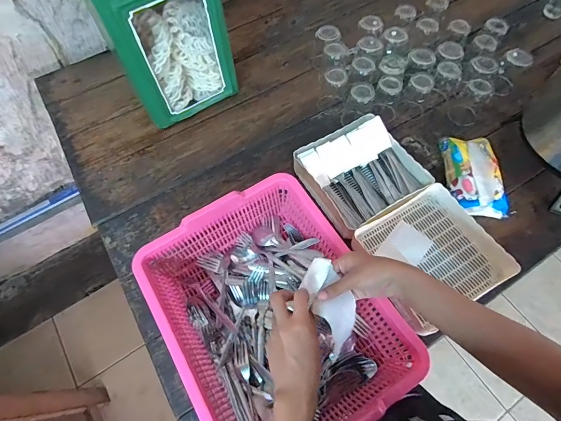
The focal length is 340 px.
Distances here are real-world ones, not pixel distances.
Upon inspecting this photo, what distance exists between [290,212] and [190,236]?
0.630 feet

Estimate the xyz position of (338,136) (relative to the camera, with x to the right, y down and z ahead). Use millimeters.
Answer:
(126, -162, 733)

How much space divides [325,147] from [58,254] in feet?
4.229

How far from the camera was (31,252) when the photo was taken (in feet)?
4.431

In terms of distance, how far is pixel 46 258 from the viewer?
4.615 feet

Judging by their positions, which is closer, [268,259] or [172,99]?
[268,259]

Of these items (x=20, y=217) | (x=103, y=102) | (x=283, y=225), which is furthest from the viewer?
(x=20, y=217)

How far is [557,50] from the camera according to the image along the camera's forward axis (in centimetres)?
83.1

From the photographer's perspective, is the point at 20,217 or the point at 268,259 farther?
the point at 20,217

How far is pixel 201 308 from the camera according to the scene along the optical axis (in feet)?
1.924

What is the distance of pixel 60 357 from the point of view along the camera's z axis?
1.235m

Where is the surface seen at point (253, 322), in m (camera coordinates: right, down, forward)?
(-0.047, 0.190, 0.570)

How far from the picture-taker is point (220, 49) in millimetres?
730

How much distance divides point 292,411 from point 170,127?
68.2 centimetres

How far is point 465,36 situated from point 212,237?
2.498 feet

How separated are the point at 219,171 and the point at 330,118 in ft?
0.987

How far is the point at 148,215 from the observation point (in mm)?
712

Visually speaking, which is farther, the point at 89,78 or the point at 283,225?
the point at 89,78

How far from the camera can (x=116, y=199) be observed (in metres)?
0.727

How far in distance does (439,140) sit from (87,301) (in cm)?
132.3

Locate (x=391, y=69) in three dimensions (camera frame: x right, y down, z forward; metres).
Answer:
(0.253, -0.320, 0.761)

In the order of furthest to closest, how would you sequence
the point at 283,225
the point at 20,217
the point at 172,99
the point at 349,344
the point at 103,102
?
the point at 20,217 > the point at 103,102 > the point at 172,99 > the point at 283,225 > the point at 349,344

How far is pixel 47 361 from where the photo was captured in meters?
1.229
